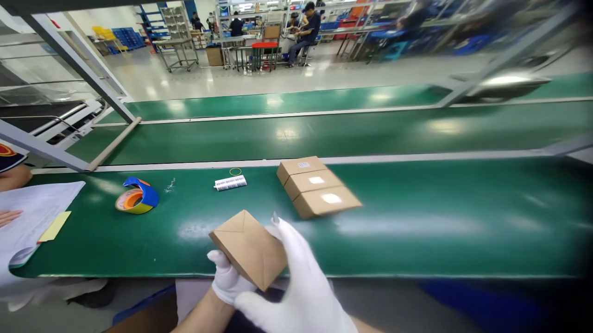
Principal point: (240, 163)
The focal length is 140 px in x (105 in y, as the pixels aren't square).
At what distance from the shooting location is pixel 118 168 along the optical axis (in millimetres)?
640

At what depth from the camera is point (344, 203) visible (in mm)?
325

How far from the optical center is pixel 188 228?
1.327ft

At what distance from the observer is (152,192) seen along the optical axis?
497mm

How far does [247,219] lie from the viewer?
0.245m

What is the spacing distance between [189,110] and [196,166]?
6.347 m

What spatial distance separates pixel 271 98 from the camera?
16.466 ft

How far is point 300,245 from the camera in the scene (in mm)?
178

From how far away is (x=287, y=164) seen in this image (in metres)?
0.433

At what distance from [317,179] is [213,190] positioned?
328 millimetres

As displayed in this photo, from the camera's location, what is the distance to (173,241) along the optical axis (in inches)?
14.91

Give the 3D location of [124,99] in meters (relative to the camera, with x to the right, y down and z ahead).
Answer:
(-0.991, -0.729, 1.234)

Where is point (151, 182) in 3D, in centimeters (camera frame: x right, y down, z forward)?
(-33.2, 9.2, 54.3)

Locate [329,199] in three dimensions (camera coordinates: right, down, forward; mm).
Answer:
(207, 109, 331)

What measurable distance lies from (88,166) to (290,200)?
80.4 centimetres
